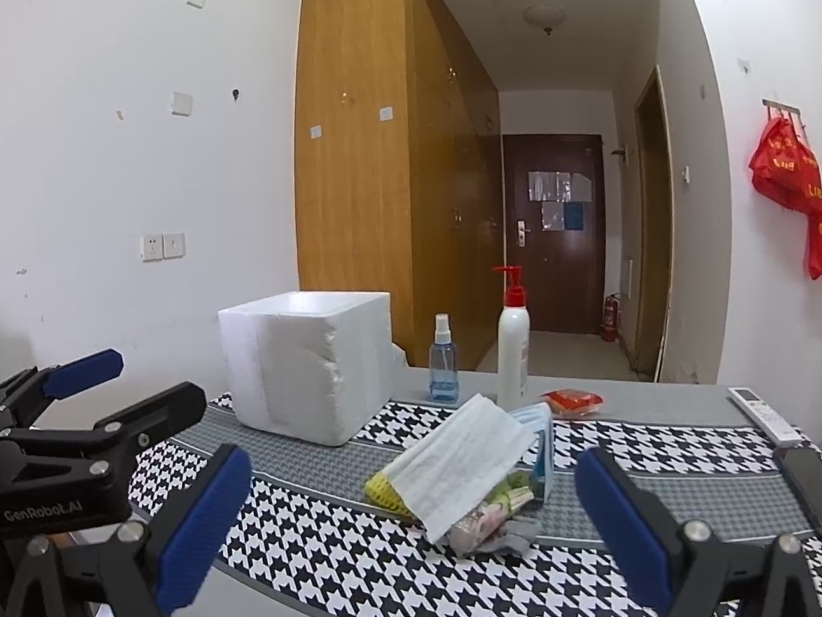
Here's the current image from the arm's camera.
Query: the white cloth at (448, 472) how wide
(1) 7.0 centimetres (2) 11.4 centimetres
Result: (2)
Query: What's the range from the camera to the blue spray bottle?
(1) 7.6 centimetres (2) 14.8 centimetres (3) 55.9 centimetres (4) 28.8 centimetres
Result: (3)
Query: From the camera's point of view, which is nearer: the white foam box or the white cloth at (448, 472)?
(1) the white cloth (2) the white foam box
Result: (1)
